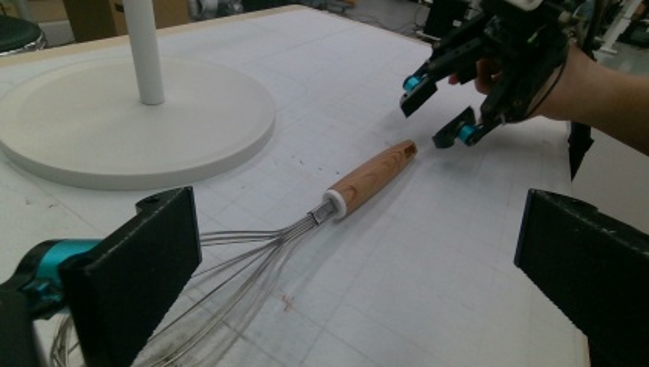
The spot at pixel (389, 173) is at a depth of 25.5 centimeters.
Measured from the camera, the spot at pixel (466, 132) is 27.6 centimeters away.
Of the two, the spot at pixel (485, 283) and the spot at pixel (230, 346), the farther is the spot at pixel (485, 283).
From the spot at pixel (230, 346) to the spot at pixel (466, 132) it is 23.5 centimeters.
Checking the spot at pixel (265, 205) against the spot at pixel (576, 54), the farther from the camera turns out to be the spot at pixel (576, 54).
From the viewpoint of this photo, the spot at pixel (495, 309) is 18.9 centimeters away.
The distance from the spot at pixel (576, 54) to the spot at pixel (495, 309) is 23.5 centimeters.
